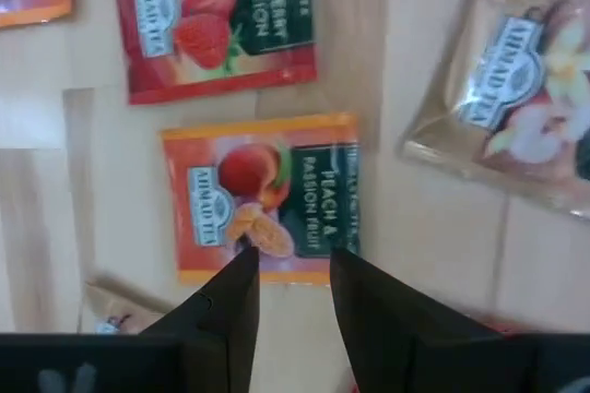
The distance from the fingertips to the orange peach sachet at <262, 197> is 35 millimeters.
The displacement from the fingertips to the pale crinkled sachet at <522, 109> in the end-effector frame is 71 millimeters to the right, 43 millimeters up and 17 millimeters forward.
To grasp the red strawberry sachet at <220, 46>, the jaws have to slide left.
